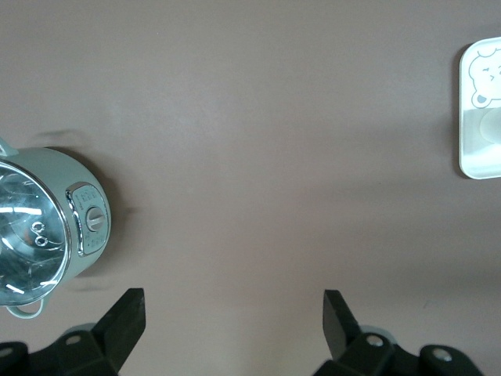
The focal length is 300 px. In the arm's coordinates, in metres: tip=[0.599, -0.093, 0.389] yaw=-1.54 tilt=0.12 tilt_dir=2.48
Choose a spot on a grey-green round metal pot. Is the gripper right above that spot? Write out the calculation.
Grey-green round metal pot: at (55, 207)
Going straight down, the gripper lands at: (263, 187)
Error right in the picture ~ -0.299 m
Error up in the picture ~ -0.005 m
Picture right, in the arm's axes = (cos(yaw), sin(yaw)) = (cos(-1.54), sin(-1.54)) = (0.031, -1.000)
Picture up, in the arm's axes = (-sin(yaw), cos(yaw)) = (1.000, 0.031)
Move = error right * picture right + error up * picture up = -0.299 * (0.031, -1.000) + (-0.005) * (1.000, 0.031) = (-0.014, 0.299) m
Goal = tip + move = (0.599, -0.093) + (-0.014, 0.299) = (0.585, 0.206) m
Length of the move = sqrt((-0.014)**2 + 0.299**2) = 0.299 m
Lined up (within 0.02 m)? 0.299 >= 0.02, so no
